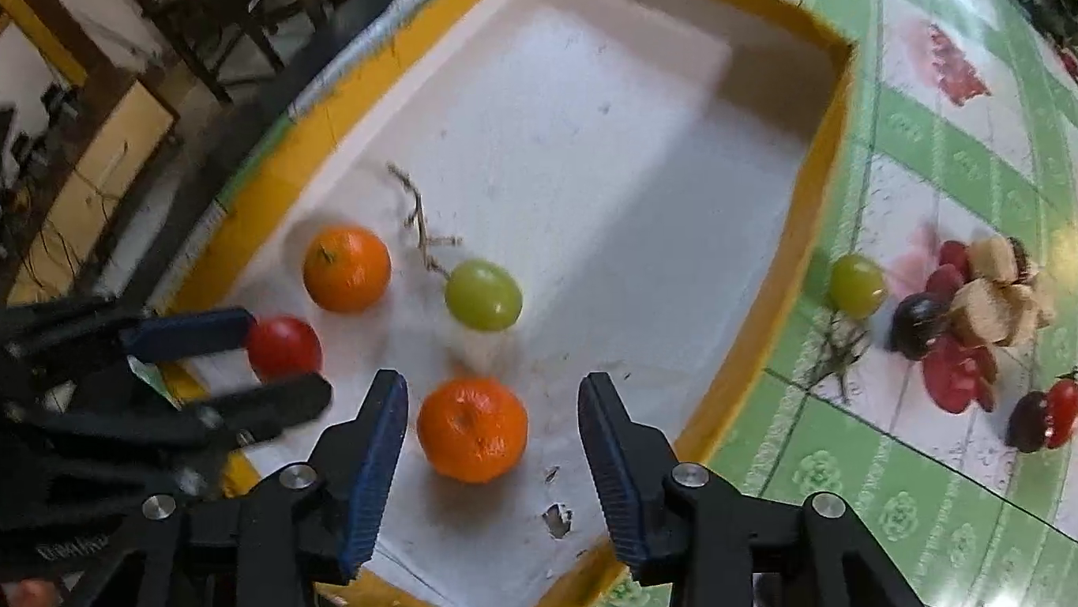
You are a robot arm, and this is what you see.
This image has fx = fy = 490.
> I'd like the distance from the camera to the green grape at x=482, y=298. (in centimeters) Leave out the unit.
17.0
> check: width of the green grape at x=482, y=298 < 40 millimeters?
yes
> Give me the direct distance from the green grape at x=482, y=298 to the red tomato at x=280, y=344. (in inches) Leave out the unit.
3.0
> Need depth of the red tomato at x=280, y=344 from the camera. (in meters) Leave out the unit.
0.164
